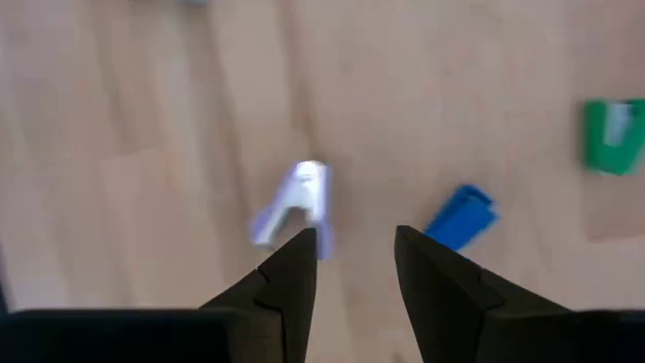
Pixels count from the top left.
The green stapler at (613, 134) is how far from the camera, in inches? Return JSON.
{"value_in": 6.5}
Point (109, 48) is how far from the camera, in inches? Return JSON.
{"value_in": 8.1}
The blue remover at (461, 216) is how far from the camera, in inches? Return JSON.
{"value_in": 6.6}
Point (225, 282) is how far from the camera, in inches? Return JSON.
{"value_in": 8.3}
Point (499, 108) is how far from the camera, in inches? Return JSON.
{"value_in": 7.2}
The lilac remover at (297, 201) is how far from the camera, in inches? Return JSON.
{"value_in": 7.3}
